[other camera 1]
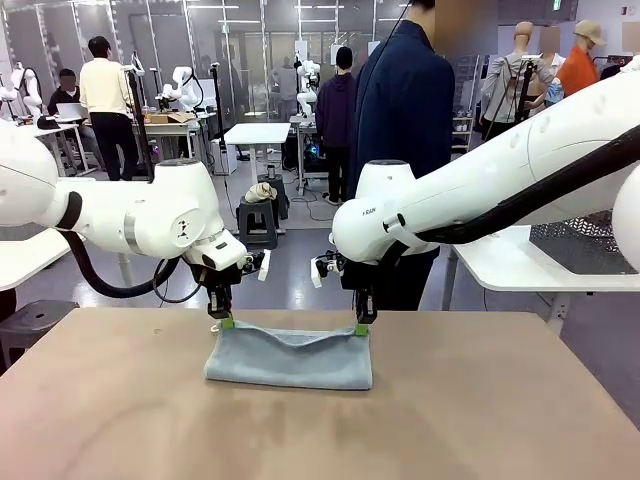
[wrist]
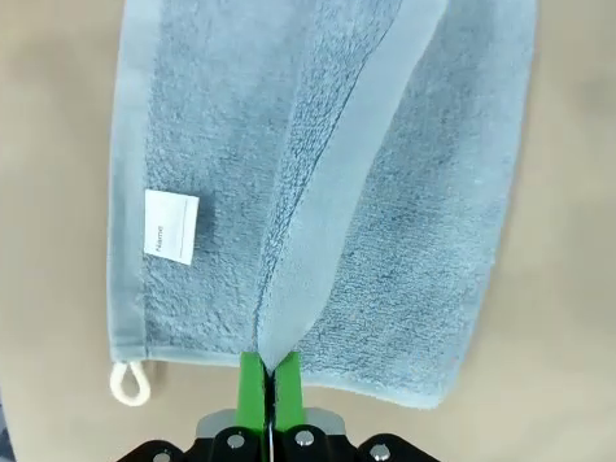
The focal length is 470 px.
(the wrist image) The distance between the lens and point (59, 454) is 254 mm.
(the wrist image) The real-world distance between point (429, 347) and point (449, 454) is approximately 75 mm.
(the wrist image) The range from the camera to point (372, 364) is 231 mm.
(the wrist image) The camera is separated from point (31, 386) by 243 mm.
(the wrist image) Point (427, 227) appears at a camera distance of 215 mm.
